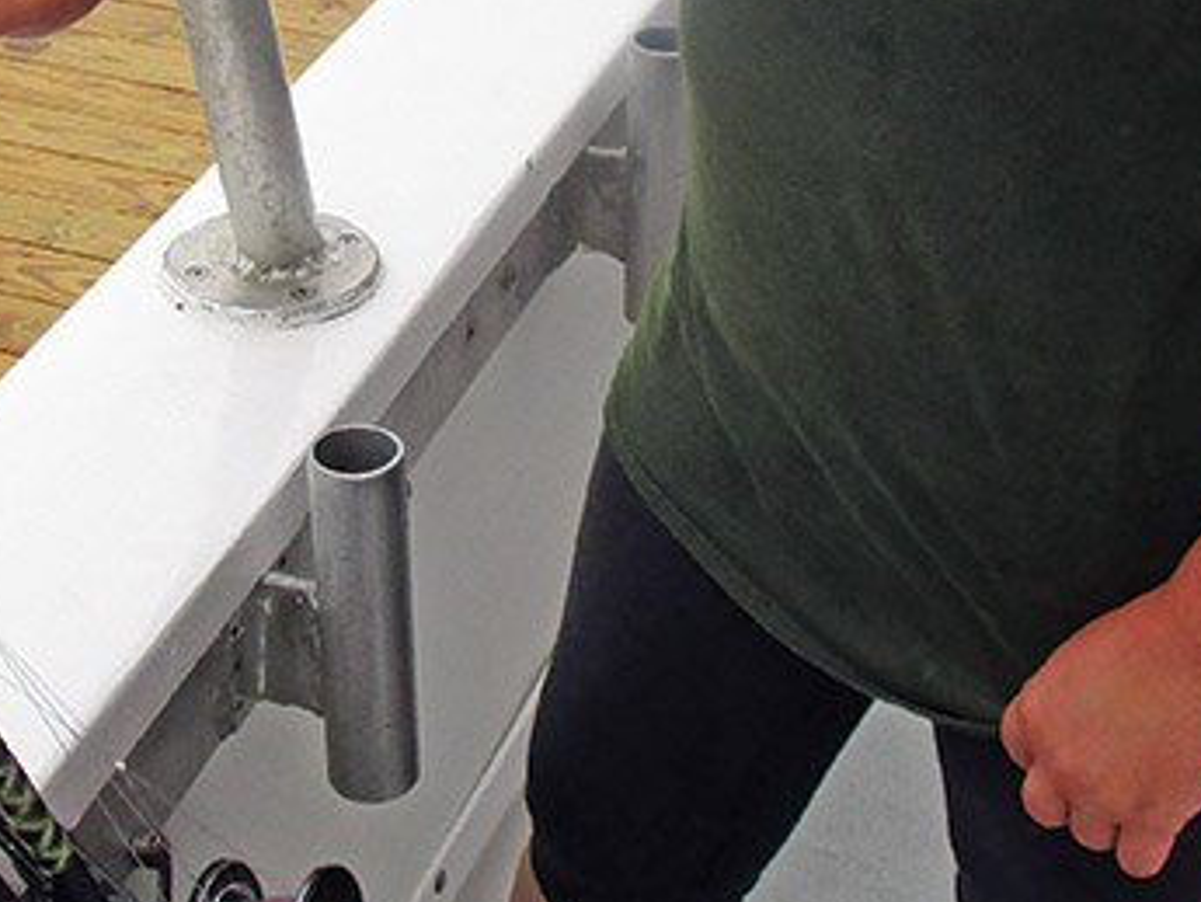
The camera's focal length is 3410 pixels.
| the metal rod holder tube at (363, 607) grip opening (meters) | 0.05 |
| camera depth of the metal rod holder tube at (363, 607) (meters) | 1.87 |
